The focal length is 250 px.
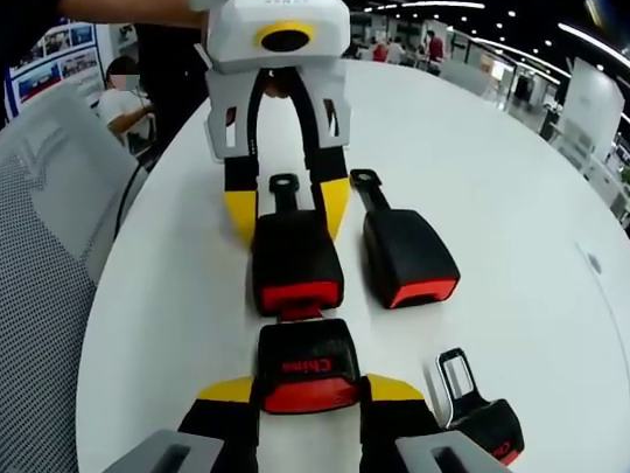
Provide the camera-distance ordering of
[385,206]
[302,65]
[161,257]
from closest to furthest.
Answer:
[302,65]
[161,257]
[385,206]

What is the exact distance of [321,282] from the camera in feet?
0.43

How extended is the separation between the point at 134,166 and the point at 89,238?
0.12 metres

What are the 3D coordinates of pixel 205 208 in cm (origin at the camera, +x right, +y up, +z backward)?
(-10.4, 2.8, -22.1)

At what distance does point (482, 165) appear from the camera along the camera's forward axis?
32.0 centimetres

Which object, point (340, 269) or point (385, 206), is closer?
point (340, 269)

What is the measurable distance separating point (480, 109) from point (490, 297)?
0.82 meters

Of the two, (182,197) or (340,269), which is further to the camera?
(182,197)

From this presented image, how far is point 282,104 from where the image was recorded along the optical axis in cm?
45.5

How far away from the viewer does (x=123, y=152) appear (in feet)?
0.79

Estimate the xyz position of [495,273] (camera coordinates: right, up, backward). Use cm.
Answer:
(16.1, -2.9, -17.6)

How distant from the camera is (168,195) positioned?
239 millimetres

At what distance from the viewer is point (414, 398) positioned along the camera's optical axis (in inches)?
2.92

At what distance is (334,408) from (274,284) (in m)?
0.07

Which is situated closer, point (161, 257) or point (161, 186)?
point (161, 257)

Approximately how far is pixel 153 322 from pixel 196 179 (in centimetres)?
17.7

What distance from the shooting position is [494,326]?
143mm

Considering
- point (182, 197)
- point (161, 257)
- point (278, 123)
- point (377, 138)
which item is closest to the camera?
point (161, 257)

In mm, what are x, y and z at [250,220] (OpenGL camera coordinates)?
(-44, 11, -164)

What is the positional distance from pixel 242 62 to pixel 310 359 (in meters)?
0.16

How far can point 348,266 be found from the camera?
178 millimetres

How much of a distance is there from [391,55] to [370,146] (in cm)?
489.8

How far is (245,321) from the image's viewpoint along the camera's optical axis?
145 millimetres
